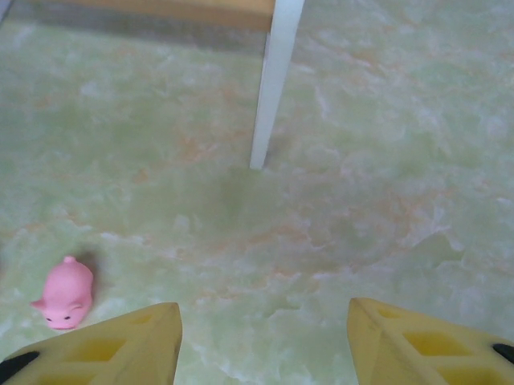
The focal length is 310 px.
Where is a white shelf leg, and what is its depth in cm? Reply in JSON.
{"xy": [281, 39], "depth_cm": 14.6}
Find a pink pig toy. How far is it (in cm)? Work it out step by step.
Position in the image: (65, 302)
Edges: (46, 282), (89, 308)
Span in the image = sqrt((89 - 46)^2 + (308 - 282)^2) = 50 px
Physical span: about 3.4 cm
Distance from the camera = focal length * physical span / span in the image = 310 * 3.4 / 50 = 21.1 cm
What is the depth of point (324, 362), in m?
0.238
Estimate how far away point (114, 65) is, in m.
0.314
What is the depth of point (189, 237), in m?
0.262
